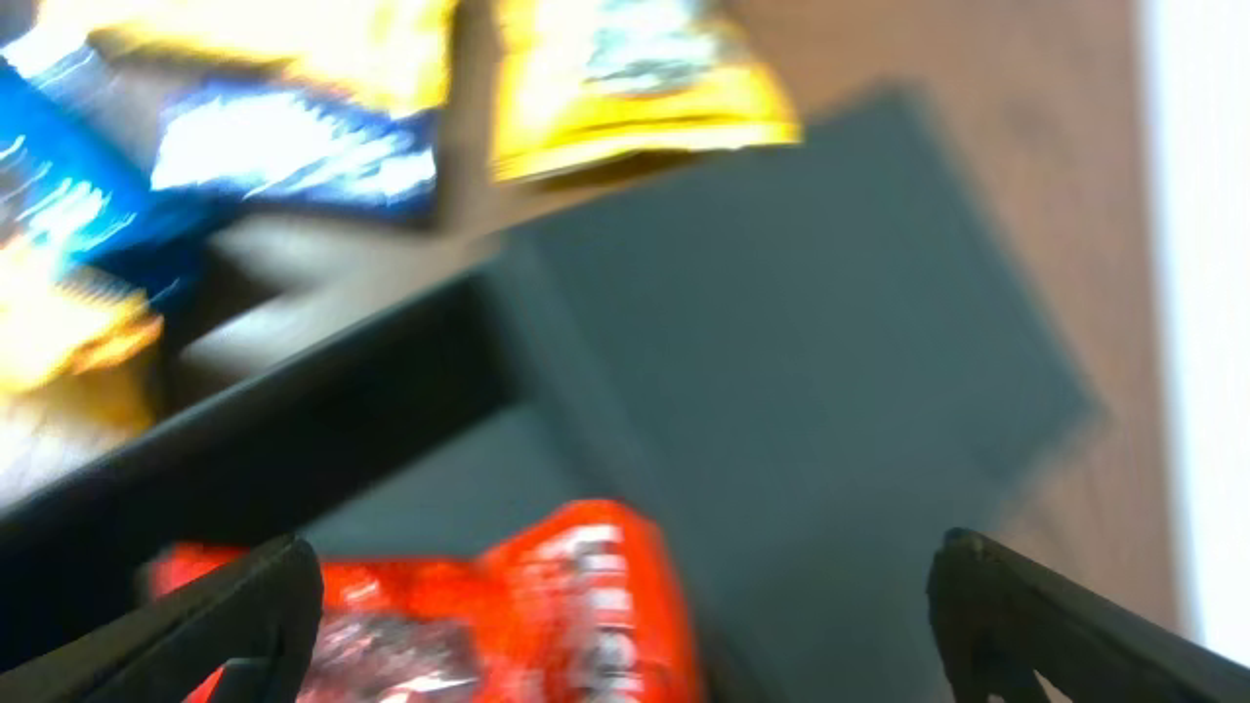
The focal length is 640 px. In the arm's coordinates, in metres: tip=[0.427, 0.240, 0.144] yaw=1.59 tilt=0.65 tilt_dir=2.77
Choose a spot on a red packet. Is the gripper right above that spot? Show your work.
Red packet: pixel (530, 610)
Where the gripper would land: (507, 504)
Offset right in the image: about 0.002 m
Offset up in the image: about -0.028 m
Image right, in the arm's axes = (cos(yaw), sin(yaw)) = (cos(1.59), sin(1.59)) = (-0.019, 1.000)
Image up, in the arm's axes = (-sin(yaw), cos(yaw)) = (-1.000, -0.019)
Move = offset right * image right + offset up * image up = 0.002 * (-0.019, 1.000) + (-0.028) * (-1.000, -0.019) = (0.028, 0.003) m
Target = tip + move = (0.427, 0.240) + (0.028, 0.003) = (0.455, 0.243) m
Length of the move = sqrt(0.028^2 + 0.003^2) = 0.028 m
Lined up (within 0.02 m)? 0.028 >= 0.02, so no
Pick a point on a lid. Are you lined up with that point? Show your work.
Lid: pixel (831, 323)
Where the gripper would land: (507, 504)
Offset right in the image: about 0.139 m
Offset up in the image: about 0.077 m
Image right, in the arm's axes = (cos(yaw), sin(yaw)) = (cos(1.59), sin(1.59)) = (-0.019, 1.000)
Image up, in the arm's axes = (-sin(yaw), cos(yaw)) = (-1.000, -0.019)
Move = offset right * image right + offset up * image up = 0.139 * (-0.019, 1.000) + 0.077 * (-1.000, -0.019) = (-0.080, 0.138) m
Target = tip + move = (0.427, 0.240) + (-0.080, 0.138) = (0.347, 0.378) m
Length of the move = sqrt((-0.080)^2 + 0.138^2) = 0.160 m
Lined up (within 0.02 m)? 0.160 >= 0.02, so no
